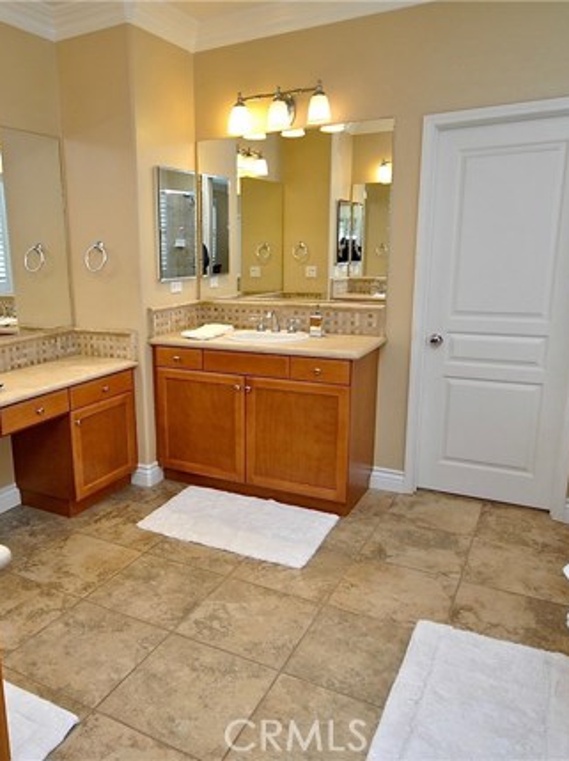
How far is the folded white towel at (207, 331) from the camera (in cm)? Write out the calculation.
Opposite edges: (183, 338), (232, 325)
Real span ≈ 31.0 cm
Span in the image = √((232 − 183)² + (338 − 325)²) = 51 px
Focal length ≈ 600 px
Distance from the camera = focal length × real span ÷ span in the image = 600 × 31.0 ÷ 51 = 364.7 cm
